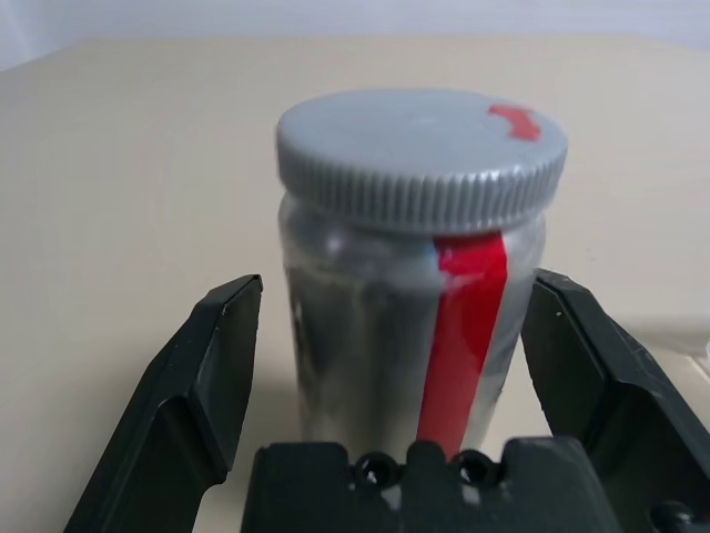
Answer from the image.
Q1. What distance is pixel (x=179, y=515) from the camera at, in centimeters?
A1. 7.8cm.

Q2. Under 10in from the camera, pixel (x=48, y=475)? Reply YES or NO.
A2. YES.

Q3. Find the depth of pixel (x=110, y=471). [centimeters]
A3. 6.4cm.

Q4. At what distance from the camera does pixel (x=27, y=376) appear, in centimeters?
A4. 18.2cm.

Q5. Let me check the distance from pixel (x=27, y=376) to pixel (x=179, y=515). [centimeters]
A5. 14.9cm.

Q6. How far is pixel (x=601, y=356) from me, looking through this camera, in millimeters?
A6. 79mm.

